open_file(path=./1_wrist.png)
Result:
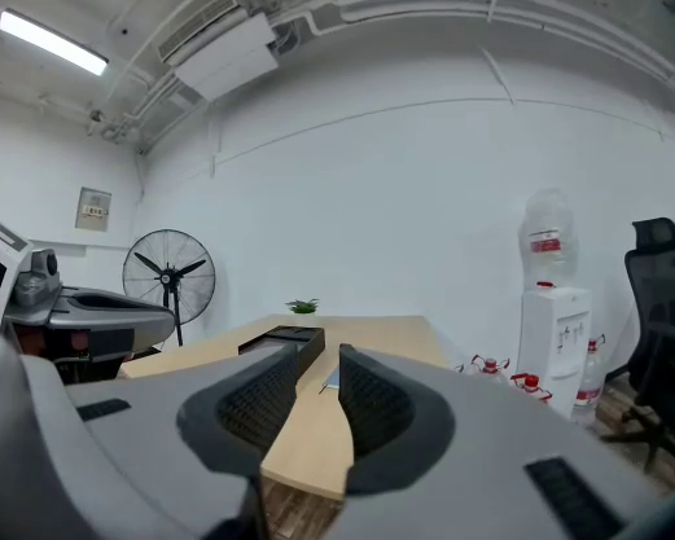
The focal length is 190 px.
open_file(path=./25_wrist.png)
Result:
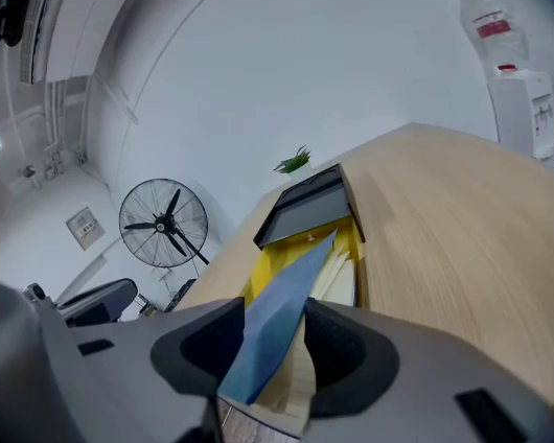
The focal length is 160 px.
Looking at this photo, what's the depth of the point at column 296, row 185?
46.8 centimetres
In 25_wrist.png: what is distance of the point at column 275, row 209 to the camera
42.1 centimetres
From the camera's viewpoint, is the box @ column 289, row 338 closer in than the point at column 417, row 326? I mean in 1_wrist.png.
yes
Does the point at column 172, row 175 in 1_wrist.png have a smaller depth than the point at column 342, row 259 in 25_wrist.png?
no
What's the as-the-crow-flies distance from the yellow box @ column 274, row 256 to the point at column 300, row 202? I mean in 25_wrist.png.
14.8 centimetres
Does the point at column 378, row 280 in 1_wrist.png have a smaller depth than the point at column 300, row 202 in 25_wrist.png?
no
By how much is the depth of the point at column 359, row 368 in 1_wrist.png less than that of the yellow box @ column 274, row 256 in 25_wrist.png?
25.3 centimetres
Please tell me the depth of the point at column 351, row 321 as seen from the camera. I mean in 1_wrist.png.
109.1 centimetres
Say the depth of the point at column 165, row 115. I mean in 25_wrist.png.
94.7 centimetres
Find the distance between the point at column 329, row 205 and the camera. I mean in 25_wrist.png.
29.0 centimetres
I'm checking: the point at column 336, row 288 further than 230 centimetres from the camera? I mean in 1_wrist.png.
no
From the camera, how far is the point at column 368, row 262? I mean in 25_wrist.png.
21.1 centimetres
